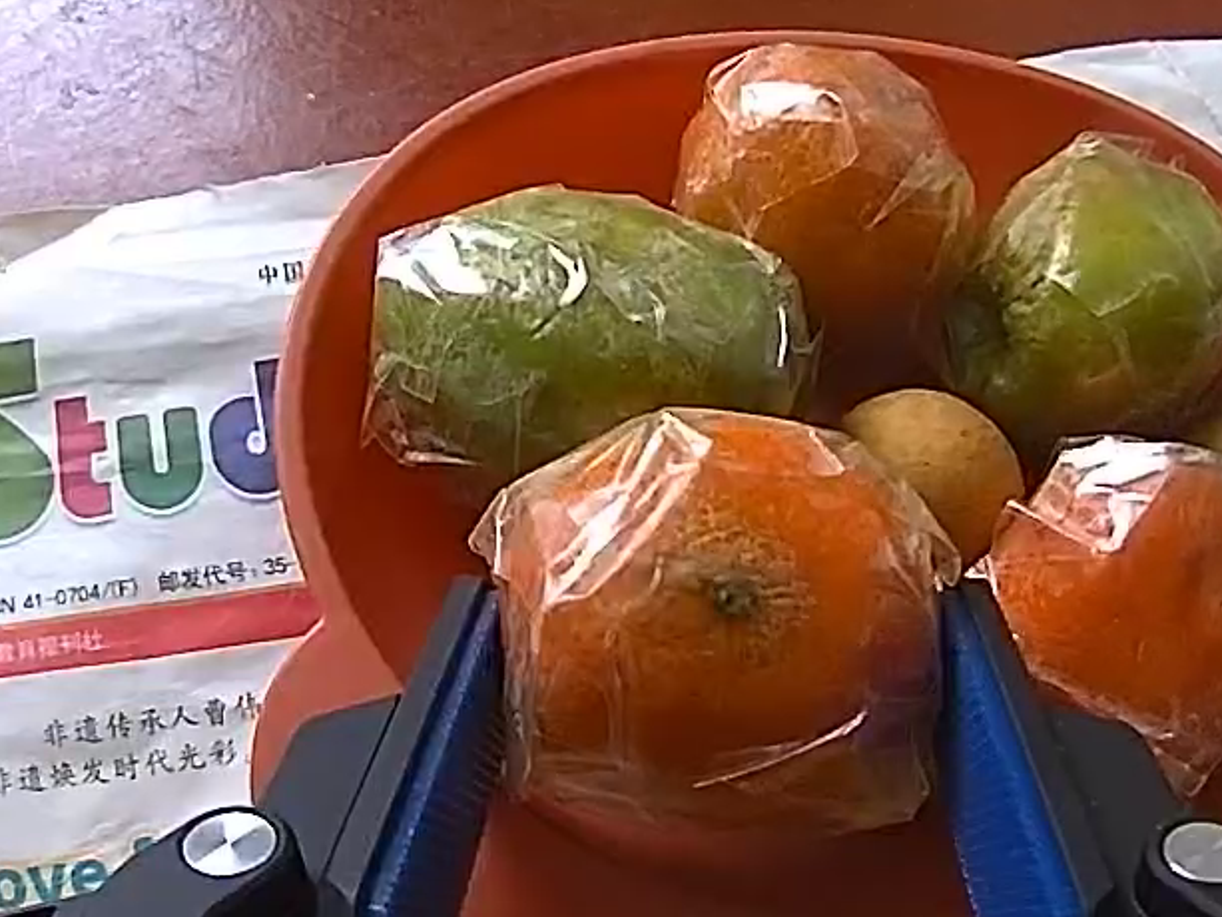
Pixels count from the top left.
Question: Teleop here, how wide is the wrapped orange at (714, 618) so I can set the jaws? A rough figure will do.
Answer: 4 centimetres

Question: Work out how far the orange bowl at (475, 142) is from the wrapped orange at (714, 618). A rough figure will do.
Answer: 9 centimetres

